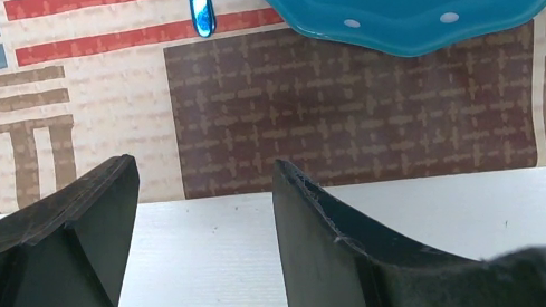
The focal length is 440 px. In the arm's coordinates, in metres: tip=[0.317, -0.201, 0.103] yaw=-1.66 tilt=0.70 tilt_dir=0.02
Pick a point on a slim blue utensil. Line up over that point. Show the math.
Slim blue utensil: at (201, 6)
Where the gripper would land: (221, 115)
Error right in the image ≈ -0.010 m
Error up in the image ≈ 0.057 m
Image right, in the arm's axes = (cos(yaw), sin(yaw)) = (cos(-1.66), sin(-1.66)) = (-0.089, -0.996)
Image up, in the arm's axes = (-sin(yaw), cos(yaw)) = (0.996, -0.089)
Move = error right * image right + error up * image up = -0.010 * (-0.089, -0.996) + 0.057 * (0.996, -0.089) = (0.058, 0.005) m
New position = tip + move = (0.317, -0.201) + (0.058, 0.005) = (0.375, -0.196) m
Distance to move = sqrt(0.058^2 + 0.005^2) = 0.058 m
Lined up to begin with (within 0.02 m)? 0.058 >= 0.02, so no
